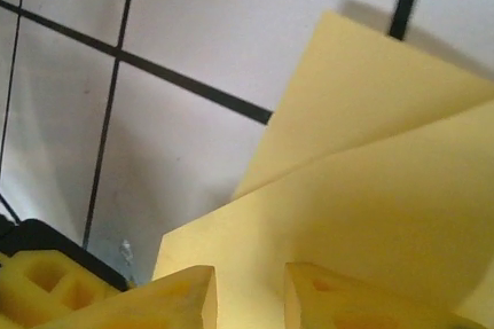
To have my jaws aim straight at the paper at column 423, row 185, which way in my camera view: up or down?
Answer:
Up
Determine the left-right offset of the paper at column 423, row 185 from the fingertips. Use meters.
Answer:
Right 0.028 metres
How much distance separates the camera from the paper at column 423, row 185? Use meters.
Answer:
0.075 metres
